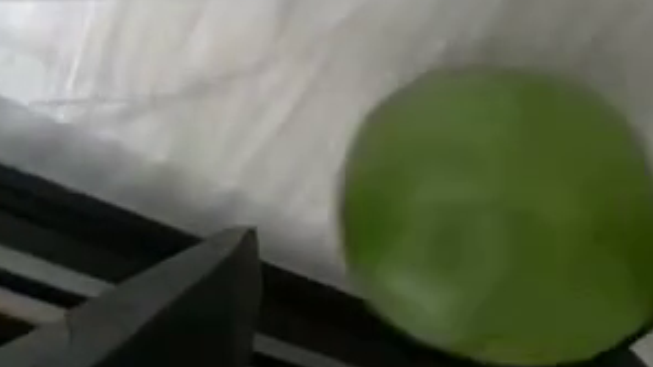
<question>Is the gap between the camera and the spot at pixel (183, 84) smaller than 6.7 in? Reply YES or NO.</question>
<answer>YES</answer>
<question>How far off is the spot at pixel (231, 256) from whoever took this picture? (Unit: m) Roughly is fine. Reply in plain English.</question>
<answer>The spot at pixel (231, 256) has a depth from the camera of 0.10 m.</answer>
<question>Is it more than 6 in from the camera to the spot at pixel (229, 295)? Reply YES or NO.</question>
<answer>NO</answer>
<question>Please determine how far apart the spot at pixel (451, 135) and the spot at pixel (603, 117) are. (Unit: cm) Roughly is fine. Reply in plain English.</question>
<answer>The distance separating the spot at pixel (451, 135) and the spot at pixel (603, 117) is roughly 3 cm.</answer>
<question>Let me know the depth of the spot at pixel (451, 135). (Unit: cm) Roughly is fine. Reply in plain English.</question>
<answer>Looking through the camera, the spot at pixel (451, 135) is about 11 cm away.</answer>
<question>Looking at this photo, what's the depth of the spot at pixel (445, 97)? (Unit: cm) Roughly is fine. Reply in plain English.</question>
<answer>In this image, the depth of the spot at pixel (445, 97) is roughly 11 cm.</answer>
